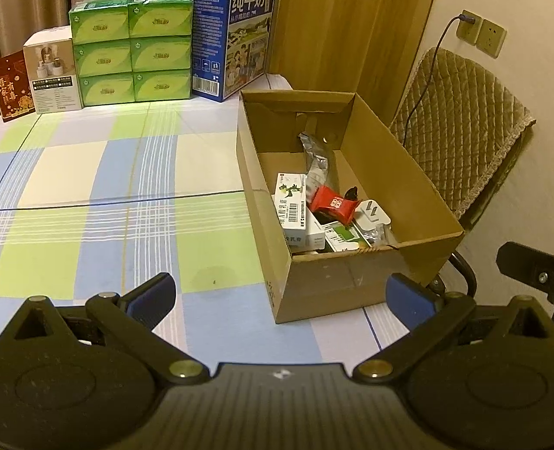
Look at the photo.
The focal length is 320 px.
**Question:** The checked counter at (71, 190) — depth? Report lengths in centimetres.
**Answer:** 46.7 cm

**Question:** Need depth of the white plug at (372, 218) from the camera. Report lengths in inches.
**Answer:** 17.7 in

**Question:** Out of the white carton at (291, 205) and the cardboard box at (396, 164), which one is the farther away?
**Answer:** the cardboard box

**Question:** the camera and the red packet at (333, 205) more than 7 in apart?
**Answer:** yes

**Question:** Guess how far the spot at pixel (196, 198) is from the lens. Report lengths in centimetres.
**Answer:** 49.1 cm

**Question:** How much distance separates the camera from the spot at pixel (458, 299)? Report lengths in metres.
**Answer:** 0.089 m

